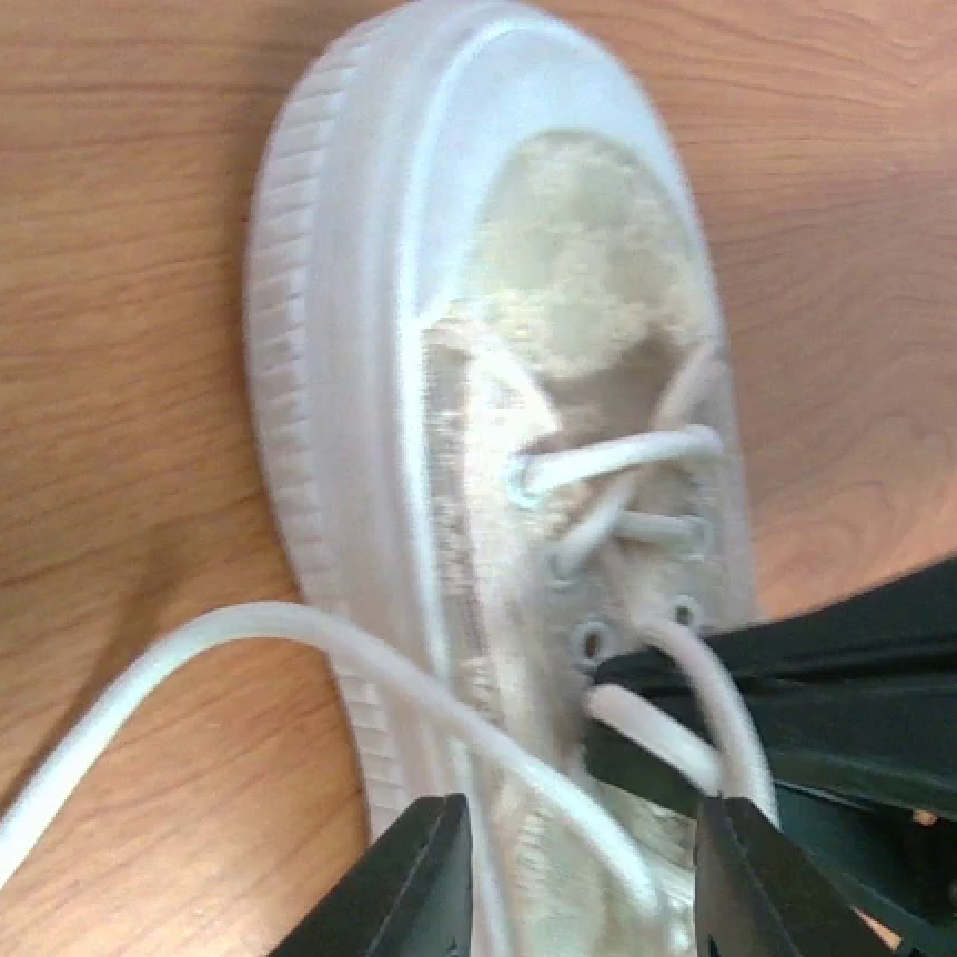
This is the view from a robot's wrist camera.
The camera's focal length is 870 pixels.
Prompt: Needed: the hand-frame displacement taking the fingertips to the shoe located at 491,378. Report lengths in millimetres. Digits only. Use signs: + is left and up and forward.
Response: [15, 36, 63]

